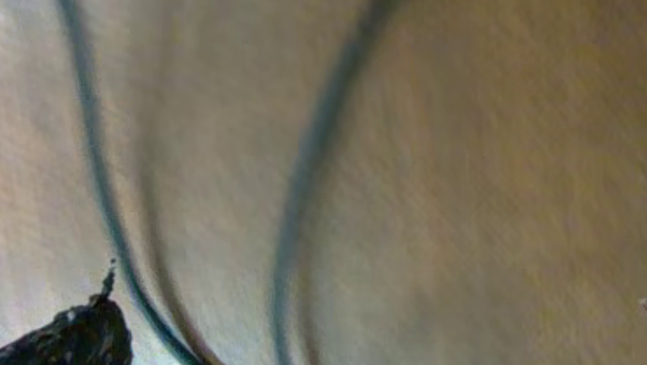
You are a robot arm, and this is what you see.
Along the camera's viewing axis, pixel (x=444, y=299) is 16.7 cm out.
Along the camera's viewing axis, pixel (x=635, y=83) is 14.2 cm out.
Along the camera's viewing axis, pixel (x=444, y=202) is 15.9 cm out.
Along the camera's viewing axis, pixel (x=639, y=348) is 16.1 cm out.
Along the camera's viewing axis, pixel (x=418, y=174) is 15.8 cm out.
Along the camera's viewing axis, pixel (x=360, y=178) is 16.1 cm out.
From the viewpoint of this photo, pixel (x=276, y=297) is 17.5 cm away.
